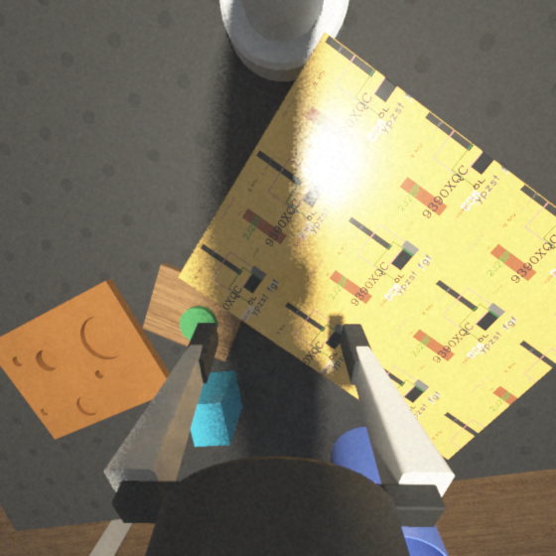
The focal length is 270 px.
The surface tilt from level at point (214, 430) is 0°.
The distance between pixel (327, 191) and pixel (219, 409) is 193 mm.
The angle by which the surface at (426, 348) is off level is 0°.
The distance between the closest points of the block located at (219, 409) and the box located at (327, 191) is 76 mm.
